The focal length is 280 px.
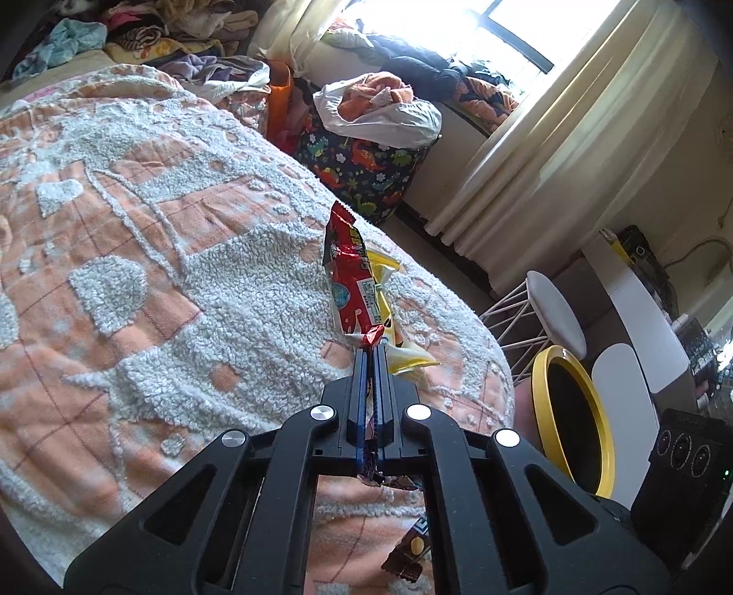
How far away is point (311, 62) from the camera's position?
44.51 inches

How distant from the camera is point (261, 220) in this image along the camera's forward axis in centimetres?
19.9

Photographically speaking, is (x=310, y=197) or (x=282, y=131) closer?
(x=310, y=197)

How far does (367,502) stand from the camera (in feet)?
0.409

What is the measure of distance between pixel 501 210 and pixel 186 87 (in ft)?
4.507

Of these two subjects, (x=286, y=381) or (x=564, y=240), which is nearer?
(x=286, y=381)

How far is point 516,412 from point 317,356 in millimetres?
270

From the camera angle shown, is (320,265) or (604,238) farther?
(604,238)

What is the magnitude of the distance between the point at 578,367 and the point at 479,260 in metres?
1.025

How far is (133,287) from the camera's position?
0.119 meters

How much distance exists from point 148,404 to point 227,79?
115.9 centimetres

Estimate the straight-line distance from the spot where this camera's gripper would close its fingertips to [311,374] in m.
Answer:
0.045

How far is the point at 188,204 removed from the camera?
0.567ft

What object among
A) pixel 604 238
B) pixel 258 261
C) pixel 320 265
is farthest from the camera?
pixel 604 238

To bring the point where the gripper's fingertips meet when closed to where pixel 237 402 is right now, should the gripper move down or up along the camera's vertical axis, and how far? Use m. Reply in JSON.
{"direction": "down", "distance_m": 0.023}

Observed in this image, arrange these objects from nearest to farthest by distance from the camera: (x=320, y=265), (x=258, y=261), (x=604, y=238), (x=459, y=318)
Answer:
(x=258, y=261)
(x=320, y=265)
(x=459, y=318)
(x=604, y=238)

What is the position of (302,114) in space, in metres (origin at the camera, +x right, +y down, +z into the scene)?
(-0.315, -0.880, 1.180)

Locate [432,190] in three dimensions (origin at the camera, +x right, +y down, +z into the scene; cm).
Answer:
(31.9, -48.7, 127.6)

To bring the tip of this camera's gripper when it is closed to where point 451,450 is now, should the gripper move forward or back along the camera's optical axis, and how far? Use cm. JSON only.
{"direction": "back", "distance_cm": 6.9}

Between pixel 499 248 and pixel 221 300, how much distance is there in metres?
1.344

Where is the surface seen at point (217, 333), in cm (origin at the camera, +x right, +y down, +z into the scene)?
(-8.3, 2.3, 14.0)

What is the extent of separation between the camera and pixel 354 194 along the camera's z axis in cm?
102.7

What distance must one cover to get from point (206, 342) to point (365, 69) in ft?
4.901

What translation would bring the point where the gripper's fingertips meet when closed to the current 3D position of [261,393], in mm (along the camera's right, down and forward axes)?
(-56, 20, 7)

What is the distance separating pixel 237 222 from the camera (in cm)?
18.7

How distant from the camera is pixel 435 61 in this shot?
97.3cm

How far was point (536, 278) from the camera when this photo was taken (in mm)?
805
